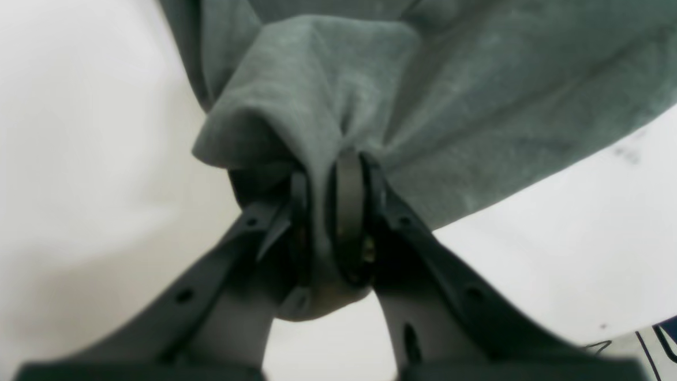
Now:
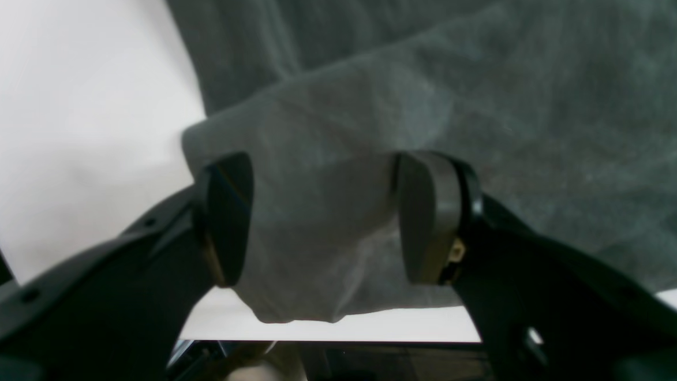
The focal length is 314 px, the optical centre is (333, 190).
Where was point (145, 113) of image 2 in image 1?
[124, 228]
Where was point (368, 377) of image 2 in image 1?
out of view
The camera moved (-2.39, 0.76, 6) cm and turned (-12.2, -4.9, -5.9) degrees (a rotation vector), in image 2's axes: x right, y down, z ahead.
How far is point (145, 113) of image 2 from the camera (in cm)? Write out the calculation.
In image 1: (124, 228)
Lens distortion: small
Corrected for the turn = (124, 228) rotated by (12.2, 4.9, 5.9) degrees = (161, 141)
Shift in y = 141 − 113 = 28 px
Pixels from centre = 141 − 190 = -49 px
Depth = (focal length × move down − pixels from centre × move ahead) ÷ shift = (314 × 0.76 − (-49) × 6) ÷ 28 = (238.64 − (-294)) ÷ 28 = 532.64 ÷ 28 = 19.0 cm
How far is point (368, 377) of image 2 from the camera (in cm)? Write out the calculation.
In image 1: out of view, so can't triangulate
Depth ≈ 58.5 cm
